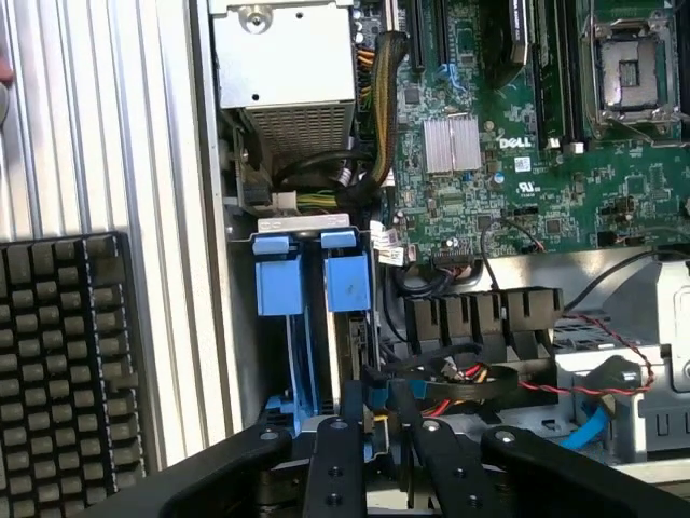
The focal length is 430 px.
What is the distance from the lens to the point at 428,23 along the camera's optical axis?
1.128 ft

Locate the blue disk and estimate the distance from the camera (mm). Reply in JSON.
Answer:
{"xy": [345, 284], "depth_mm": 208}

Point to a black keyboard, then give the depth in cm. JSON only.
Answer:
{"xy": [65, 367], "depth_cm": 32.5}

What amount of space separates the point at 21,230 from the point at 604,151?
1.626ft

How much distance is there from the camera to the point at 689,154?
1.165 ft

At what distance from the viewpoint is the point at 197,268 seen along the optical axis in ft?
1.20

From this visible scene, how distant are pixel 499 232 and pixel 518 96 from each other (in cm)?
11.3

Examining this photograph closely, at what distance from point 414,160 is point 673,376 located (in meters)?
0.23

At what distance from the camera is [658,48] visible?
13.82 inches

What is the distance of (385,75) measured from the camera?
10.30 inches

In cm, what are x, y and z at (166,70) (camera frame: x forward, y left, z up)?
(35.9, 15.2, 16.5)

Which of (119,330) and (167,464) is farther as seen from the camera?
(167,464)

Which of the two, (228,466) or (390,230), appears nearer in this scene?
(228,466)

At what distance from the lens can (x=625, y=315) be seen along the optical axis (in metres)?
0.30

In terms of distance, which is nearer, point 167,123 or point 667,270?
point 667,270

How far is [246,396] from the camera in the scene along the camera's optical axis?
0.718 feet

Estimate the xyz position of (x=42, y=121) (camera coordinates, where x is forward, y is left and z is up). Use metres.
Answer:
(0.355, 0.255, 0.120)

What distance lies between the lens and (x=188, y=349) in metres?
0.37

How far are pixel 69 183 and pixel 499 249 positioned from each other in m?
0.37
